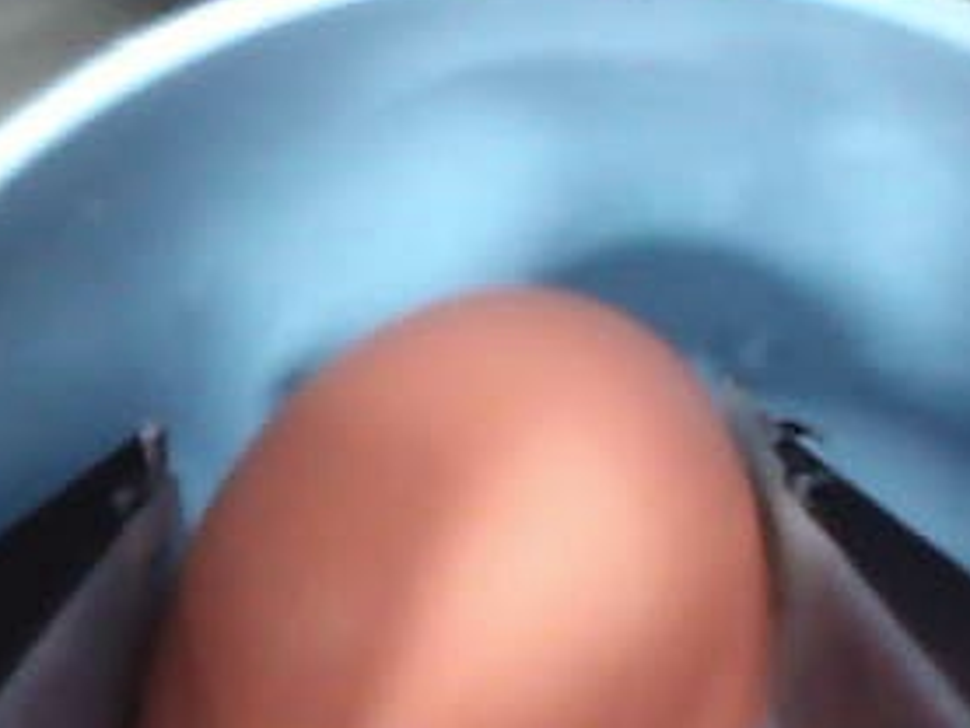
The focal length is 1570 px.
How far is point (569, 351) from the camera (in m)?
0.112
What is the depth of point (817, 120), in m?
0.109
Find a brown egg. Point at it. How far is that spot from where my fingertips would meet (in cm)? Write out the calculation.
Where the fingertips would meet: at (457, 471), depth ≈ 13.4 cm
Brown egg: at (467, 642), depth ≈ 9.8 cm
Forward = object depth − fingertip depth = 9.8 − 13.4 = -3.6 cm
Right of the fingertips ≈ 0.1 cm
Down from the fingertips ≈ 0.4 cm
Total distance = √(forward² + right² + down²) = √((-3.6)² + 0.1² + 0.4²) = 3.6 cm
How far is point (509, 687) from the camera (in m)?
0.097
